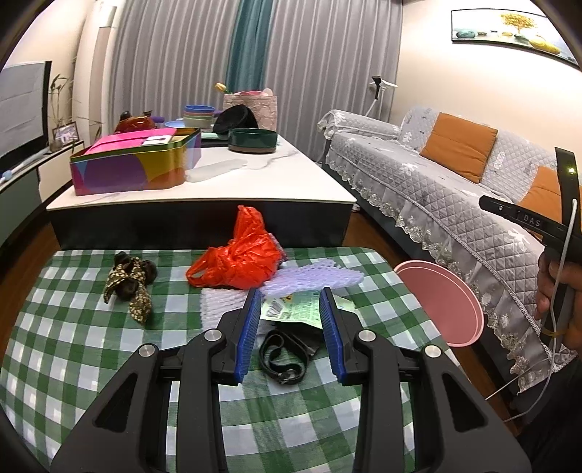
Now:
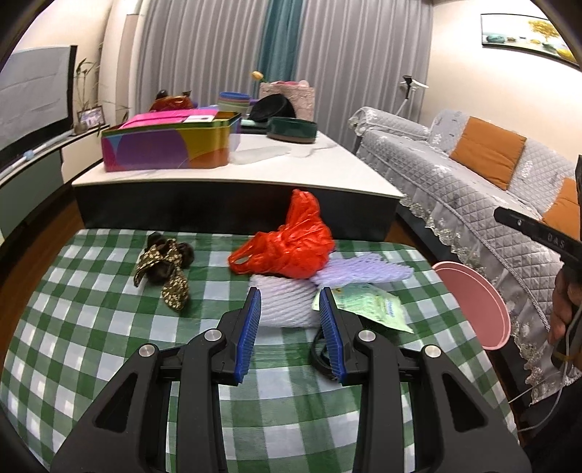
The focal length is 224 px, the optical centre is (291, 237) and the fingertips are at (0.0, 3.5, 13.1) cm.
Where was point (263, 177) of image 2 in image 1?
[216, 193]
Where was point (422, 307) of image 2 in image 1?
[379, 310]
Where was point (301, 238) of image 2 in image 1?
[246, 252]
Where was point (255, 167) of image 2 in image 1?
[210, 184]
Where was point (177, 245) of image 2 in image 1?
[140, 263]
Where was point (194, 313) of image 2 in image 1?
[157, 325]
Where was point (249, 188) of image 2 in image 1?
[203, 205]
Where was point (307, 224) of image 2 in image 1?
[252, 237]
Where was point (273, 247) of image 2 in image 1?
[221, 262]
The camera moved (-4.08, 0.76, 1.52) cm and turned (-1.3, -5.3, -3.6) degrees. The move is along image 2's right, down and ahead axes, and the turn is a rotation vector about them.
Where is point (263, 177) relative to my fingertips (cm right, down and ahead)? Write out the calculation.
In image 1: (216, 193)
Lens distortion: too large to triangulate
Estimated depth ≈ 31.4 cm
Right of the camera ≈ -4.0 cm
Down from the camera ≈ -8.7 cm
From the fingertips = (right, down, depth) - fingertips = (-4.0, -8.7, 31.4) - (0.0, 3.5, 13.1) = (-4.0, -12.2, 18.3) cm
Between the fingers? no
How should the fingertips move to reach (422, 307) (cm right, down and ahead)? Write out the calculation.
In image 1: (379, 310)
Lens distortion: too large to triangulate
Estimated depth ≈ 27.3 cm
Right of the camera ≈ 19.1 cm
Down from the camera ≈ 10.2 cm
From the fingertips = (right, down, depth) - fingertips = (19.1, 10.2, 27.3) - (0.0, 3.5, 13.1) = (19.1, 6.7, 14.2) cm
Between the fingers? no
